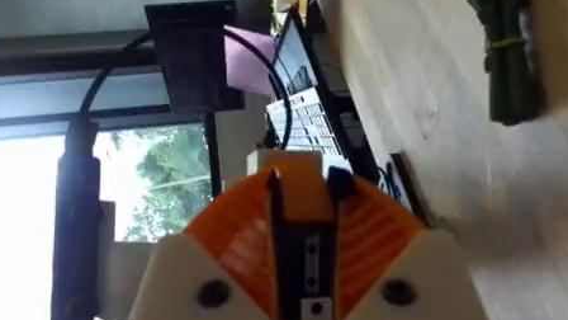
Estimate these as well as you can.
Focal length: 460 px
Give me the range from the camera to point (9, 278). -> From the viewpoint of this photo, point (9, 278) is 2988 millimeters away.
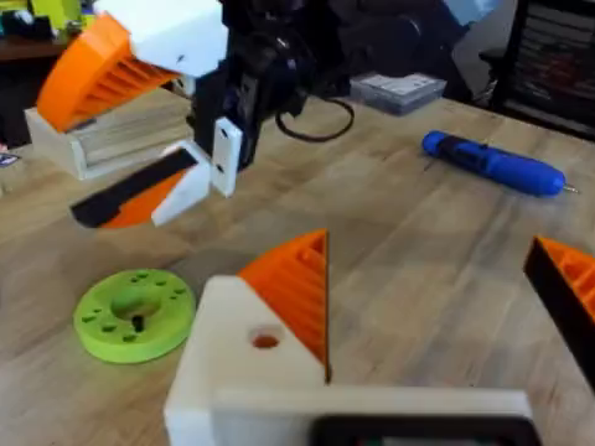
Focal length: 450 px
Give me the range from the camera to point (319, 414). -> From the viewpoint of this photo, point (319, 414) is 87 millimeters away.
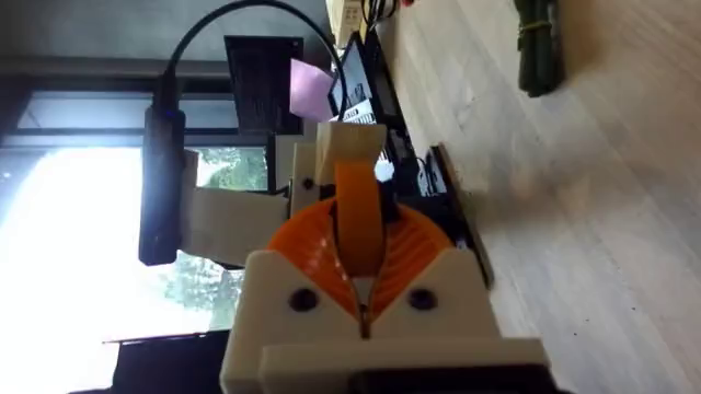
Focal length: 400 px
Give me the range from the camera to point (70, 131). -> From the viewpoint of this photo, point (70, 131) is 3546 millimeters away.
